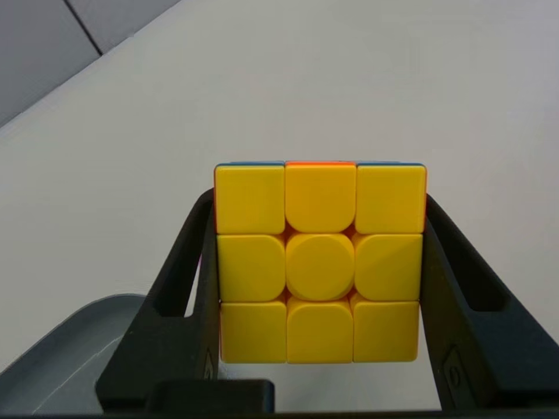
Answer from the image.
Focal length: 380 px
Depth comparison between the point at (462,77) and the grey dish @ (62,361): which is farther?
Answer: the point at (462,77)
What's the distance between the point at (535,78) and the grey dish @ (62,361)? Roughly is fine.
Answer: roughly 38 cm
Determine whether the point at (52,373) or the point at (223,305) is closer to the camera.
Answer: the point at (223,305)
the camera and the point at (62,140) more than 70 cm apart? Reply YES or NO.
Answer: NO
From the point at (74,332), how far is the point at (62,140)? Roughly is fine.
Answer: roughly 17 cm
